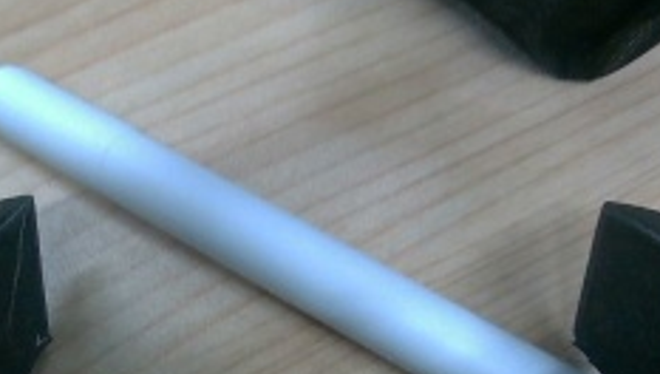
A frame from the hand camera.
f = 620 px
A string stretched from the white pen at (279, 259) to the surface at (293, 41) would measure 5 centimetres.
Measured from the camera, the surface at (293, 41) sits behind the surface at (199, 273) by 2 centimetres.
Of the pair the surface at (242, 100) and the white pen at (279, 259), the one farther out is the surface at (242, 100).
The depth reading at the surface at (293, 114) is 12 centimetres.
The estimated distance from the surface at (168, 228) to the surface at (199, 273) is 1 centimetre.
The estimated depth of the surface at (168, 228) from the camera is 10 centimetres.
